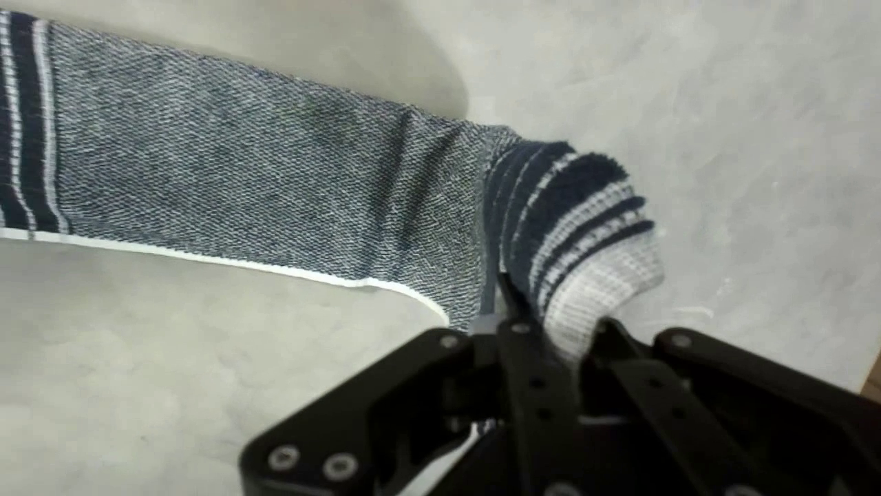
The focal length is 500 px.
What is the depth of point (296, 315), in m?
0.446
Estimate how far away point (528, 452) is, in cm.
7.7
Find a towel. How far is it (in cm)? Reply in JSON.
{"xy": [190, 156], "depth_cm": 36.2}
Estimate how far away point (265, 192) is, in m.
0.381
